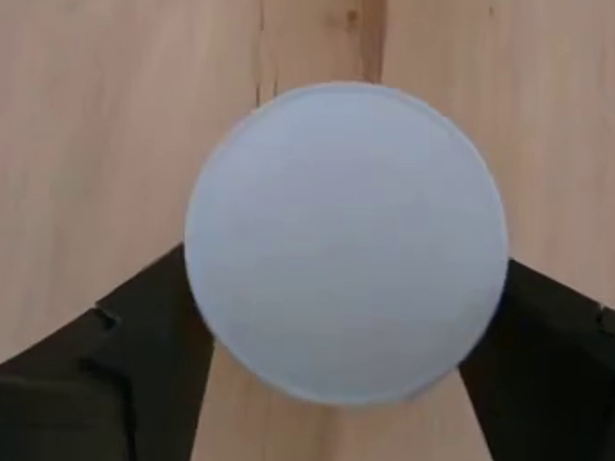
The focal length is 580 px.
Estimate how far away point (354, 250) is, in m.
0.08
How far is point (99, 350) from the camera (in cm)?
6.3
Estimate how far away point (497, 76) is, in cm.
16.4
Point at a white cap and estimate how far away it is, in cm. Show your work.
Position in the image: (346, 235)
Edge pixels: (233, 130), (462, 358)
Size in pixels = sqrt((462 - 233)^2 + (358 - 130)^2) = 323 px
Actual size ≈ 4.4 cm
Depth = focal length * actual size / size in pixels = 580 * 4.4 / 323 = 7.9 cm
